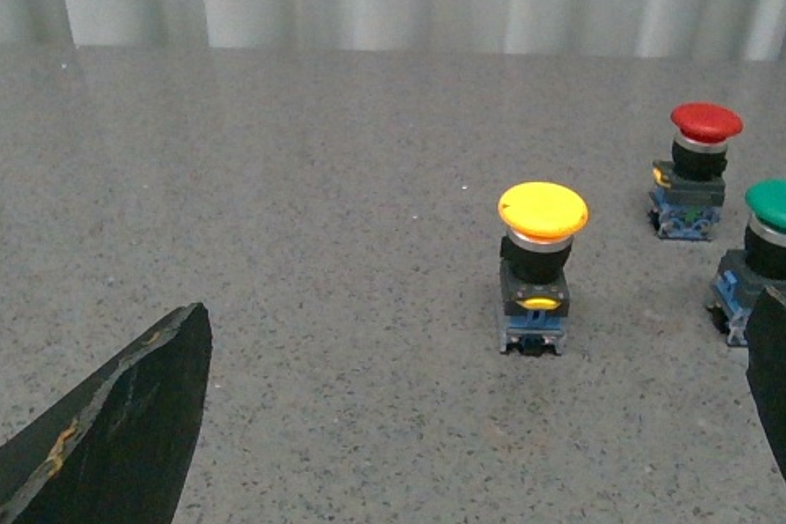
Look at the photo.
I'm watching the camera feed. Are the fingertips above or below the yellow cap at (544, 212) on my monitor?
below

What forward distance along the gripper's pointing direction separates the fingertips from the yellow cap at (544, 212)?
16.0 centimetres

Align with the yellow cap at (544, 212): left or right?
right

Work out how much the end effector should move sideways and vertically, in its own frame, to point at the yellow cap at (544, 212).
5.0 centimetres right and 8.3 centimetres down

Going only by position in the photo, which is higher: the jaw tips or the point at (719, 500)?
the jaw tips

